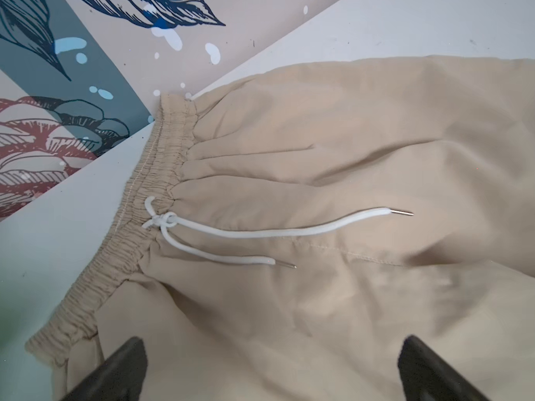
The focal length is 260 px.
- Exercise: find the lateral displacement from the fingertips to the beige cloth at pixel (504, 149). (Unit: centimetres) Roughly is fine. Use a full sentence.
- Taken left-right from the claw, the beige cloth at pixel (504, 149) is located 24 cm right.
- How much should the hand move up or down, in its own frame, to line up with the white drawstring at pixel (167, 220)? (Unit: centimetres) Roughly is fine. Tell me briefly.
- Shift 6 cm down.
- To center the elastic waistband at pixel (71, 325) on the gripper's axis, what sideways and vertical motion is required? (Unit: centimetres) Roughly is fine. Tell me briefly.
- Move the gripper 17 cm left and 11 cm down.
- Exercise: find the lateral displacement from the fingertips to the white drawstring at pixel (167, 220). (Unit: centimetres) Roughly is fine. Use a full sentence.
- Taken left-right from the claw, the white drawstring at pixel (167, 220) is located 11 cm left.
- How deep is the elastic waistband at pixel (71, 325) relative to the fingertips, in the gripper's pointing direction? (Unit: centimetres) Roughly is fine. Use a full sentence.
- The along-axis distance from the fingertips to the elastic waistband at pixel (71, 325) works out to 10 cm.
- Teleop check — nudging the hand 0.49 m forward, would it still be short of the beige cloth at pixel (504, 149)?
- No.
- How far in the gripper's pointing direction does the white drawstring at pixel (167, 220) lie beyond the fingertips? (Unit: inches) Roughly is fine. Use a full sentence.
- Along the tool axis, the white drawstring at pixel (167, 220) sits beyond the tool tip by 7 in.
